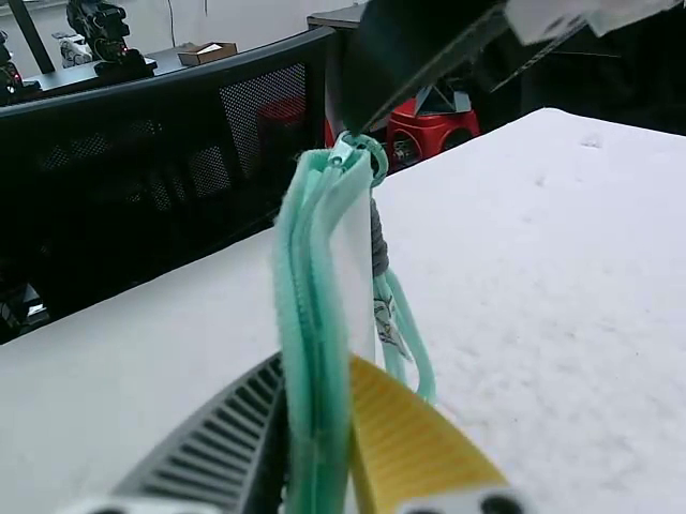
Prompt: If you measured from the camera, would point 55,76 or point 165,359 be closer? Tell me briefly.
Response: Point 165,359 is nearer.

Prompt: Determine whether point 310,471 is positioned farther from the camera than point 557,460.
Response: no

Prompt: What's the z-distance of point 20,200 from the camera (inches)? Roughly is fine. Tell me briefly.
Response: Around 22 inches.

